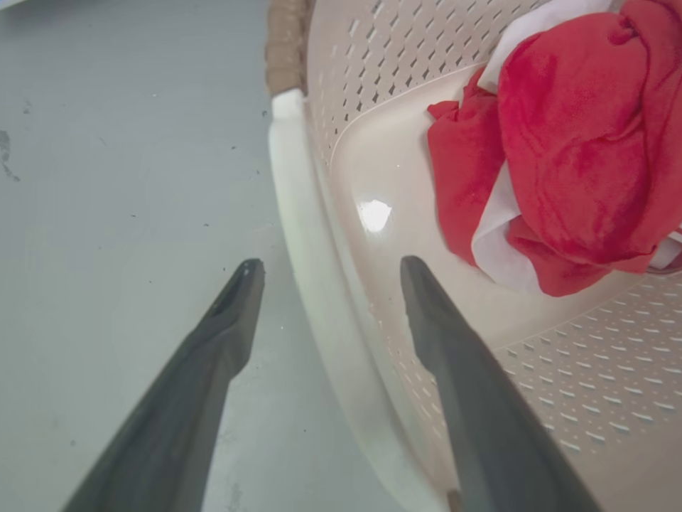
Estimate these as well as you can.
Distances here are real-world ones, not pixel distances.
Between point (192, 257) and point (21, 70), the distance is 18.7 centimetres.
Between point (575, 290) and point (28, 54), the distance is 43.1 centimetres.
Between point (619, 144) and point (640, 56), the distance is 4.7 centimetres.
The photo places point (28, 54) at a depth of 23.8 centimetres.
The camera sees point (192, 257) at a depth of 24.8 centimetres.
